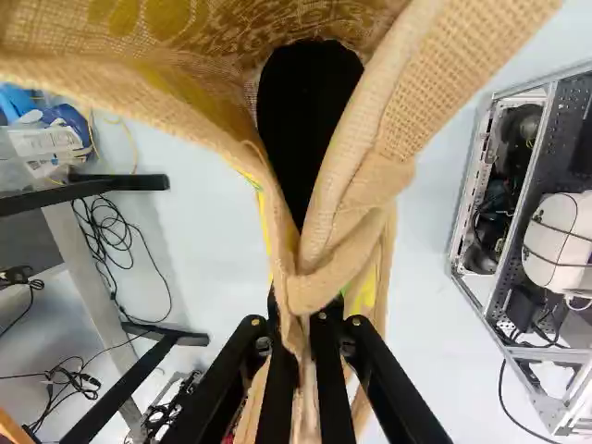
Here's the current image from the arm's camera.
<question>Which one's further back, the surface at [175, 242] or the surface at [209, 360]?</question>
<answer>The surface at [209, 360]</answer>
<question>Is the camera more than 30 in away from the surface at [175, 336]? (yes/no)</question>
<answer>Yes</answer>
<question>Which is further into the scene, the surface at [72, 406] or the surface at [543, 357]?</question>
<answer>The surface at [72, 406]</answer>
<question>Note to self: check how much farther the surface at [103, 348] is from the camera than the surface at [514, 343]. In inches, please.</question>
<answer>31.5 in</answer>
